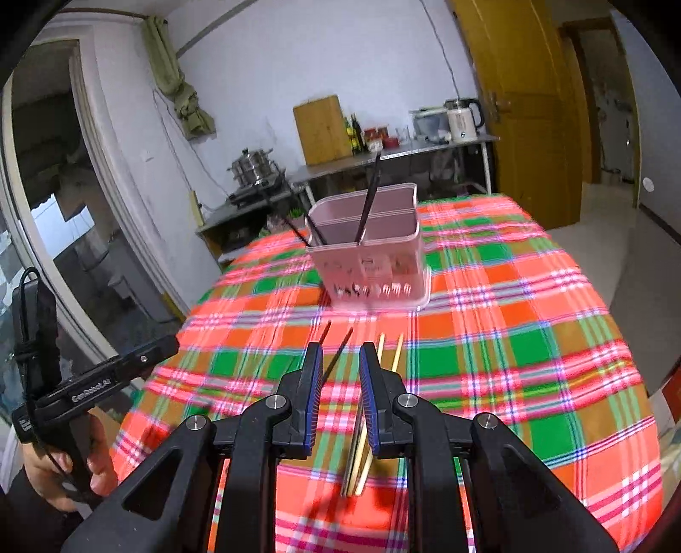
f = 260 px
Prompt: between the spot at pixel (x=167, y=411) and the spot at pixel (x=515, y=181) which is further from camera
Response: the spot at pixel (x=515, y=181)

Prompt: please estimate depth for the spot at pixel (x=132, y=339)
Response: approximately 199.3 cm

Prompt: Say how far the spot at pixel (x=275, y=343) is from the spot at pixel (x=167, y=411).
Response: approximately 21.4 cm

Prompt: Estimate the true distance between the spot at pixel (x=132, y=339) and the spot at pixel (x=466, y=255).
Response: approximately 285.2 cm

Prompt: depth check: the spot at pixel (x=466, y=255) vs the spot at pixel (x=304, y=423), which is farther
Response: the spot at pixel (x=466, y=255)

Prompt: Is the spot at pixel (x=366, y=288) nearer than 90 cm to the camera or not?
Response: yes

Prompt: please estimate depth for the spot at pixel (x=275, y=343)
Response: approximately 37.3 cm

